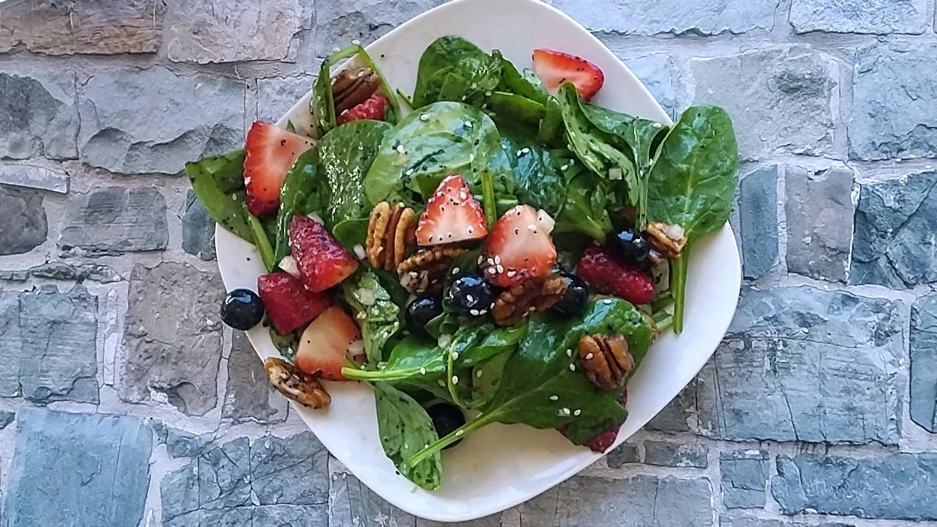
I need the length of the strawberry half located at x=269, y=164. Answer in millimeters. Reply in plain English. -> I'd put the strawberry half located at x=269, y=164 at 43 millimetres.
Do you know how wide the salad is (millimeters)? Reply in plain English. -> Probably around 233 millimetres.
Determine the distance from the salad located at x=471, y=243 to the strawberry half located at x=269, y=164. Answer in millimeters. Reply in plain English. -> ~112 millimetres
Does a 60 millimetres opening suffice to grasp the green vegetable located at x=694, y=185 across its width? -> Yes
Let me know the length of the pecan half located at x=528, y=298. Answer in millimeters. Reply in plain English. -> 37 millimetres.
If I'm looking through this camera, how far away is the pecan half located at x=528, y=298 (millimeters)? Reply in plain English. -> 590 millimetres from the camera.
In the real world, how long is the green vegetable located at x=694, y=185 (millimeters)? Reply in plain English. -> Roughly 104 millimetres at its longest.
